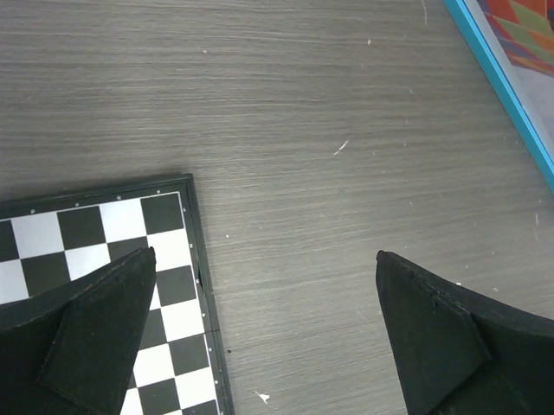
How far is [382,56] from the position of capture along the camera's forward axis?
42.8 centimetres

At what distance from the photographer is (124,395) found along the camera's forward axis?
11.8 cm

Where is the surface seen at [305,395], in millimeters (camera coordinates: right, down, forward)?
(34, 219, 433)

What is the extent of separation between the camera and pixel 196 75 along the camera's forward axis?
370mm

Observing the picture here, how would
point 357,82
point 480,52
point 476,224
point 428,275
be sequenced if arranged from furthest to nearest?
point 476,224
point 480,52
point 357,82
point 428,275

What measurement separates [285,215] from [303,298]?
9.7 cm

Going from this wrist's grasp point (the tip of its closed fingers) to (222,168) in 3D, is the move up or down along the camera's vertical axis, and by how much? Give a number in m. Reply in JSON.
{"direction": "up", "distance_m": 0.059}

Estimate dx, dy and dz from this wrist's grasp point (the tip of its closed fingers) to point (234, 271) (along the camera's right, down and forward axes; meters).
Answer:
(-0.041, 0.050, 0.247)

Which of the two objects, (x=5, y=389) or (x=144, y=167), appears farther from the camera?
(x=144, y=167)

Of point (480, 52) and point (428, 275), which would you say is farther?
point (480, 52)

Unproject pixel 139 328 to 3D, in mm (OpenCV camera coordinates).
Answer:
(-48, 43, 131)

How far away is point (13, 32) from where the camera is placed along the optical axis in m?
0.321

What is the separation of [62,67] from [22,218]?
0.461 feet

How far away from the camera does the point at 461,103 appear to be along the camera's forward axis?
46.5cm

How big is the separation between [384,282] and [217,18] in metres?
0.334

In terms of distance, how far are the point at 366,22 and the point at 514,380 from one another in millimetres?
430

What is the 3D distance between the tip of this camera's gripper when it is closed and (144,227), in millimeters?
231

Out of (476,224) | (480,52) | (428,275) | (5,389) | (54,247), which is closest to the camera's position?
(5,389)

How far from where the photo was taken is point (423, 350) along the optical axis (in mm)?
103

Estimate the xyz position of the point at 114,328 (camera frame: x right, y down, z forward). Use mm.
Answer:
(-48, 36, 108)

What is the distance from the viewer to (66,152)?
0.341 metres

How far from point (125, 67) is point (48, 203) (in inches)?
5.70

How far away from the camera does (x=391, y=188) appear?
1.460 ft

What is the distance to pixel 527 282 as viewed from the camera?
20.49 inches

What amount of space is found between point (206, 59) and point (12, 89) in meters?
0.176

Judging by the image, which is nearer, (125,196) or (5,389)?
(5,389)

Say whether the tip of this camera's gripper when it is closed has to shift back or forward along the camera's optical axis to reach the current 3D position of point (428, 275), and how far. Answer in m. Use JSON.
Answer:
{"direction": "back", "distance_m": 0.038}
